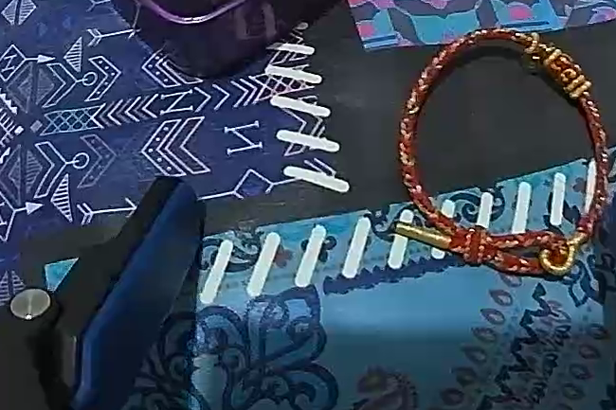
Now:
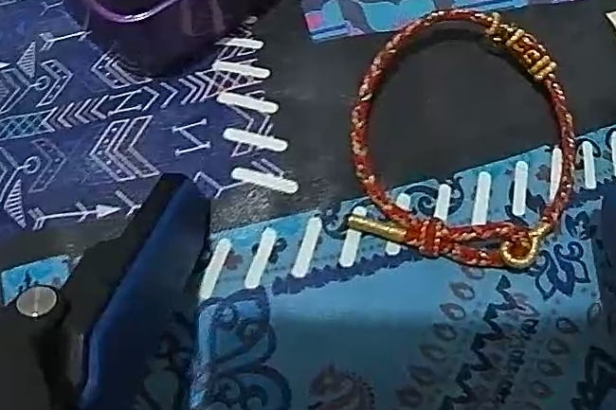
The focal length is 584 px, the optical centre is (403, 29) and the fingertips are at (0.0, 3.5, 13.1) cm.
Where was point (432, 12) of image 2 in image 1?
[476, 31]
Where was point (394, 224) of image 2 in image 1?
[439, 232]
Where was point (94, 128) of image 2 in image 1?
[145, 126]
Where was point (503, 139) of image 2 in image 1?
[541, 152]
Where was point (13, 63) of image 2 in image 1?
[59, 58]
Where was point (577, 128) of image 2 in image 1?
[611, 141]
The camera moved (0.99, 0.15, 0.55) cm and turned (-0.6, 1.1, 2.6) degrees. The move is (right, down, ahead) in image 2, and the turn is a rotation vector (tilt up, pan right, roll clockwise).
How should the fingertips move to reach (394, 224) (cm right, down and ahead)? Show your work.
In image 1: (439, 232)
Lens distortion: small
Corrected for the turn = (439, 232) rotated by (0.6, -1.1, -2.6) degrees = (437, 223)
Disparity in x = 437 - 394 = 43 px
Pixels from centre = 437 - 403 = 34 px
Depth = (focal length * move right - pixels from centre * move ahead) / disparity = (584 * 0.99 - 34 * 0.55) / 43 = (578.16 - 18.7) / 43 = 559.46 / 43 = 13.0 cm
Right of the camera: about -0.2 cm
Down from the camera: about 4.5 cm
From the fingertips = (right, down, depth) - fingertips = (-0.2, 4.5, 13.0) - (0.0, 3.5, 13.1) = (-0.2, 1.0, -0.1) cm
Between the fingers? maybe
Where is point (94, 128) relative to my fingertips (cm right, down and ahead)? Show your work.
In image 1: (145, 126)
Lens distortion: too large to triangulate
Estimated depth: about 12.6 cm
Right of the camera: about -7.5 cm
Down from the camera: about 2.4 cm
From the fingertips = (right, down, depth) - fingertips = (-7.5, 2.4, 12.6) - (0.0, 3.5, 13.1) = (-7.5, -1.1, -0.5) cm
Between the fingers? no
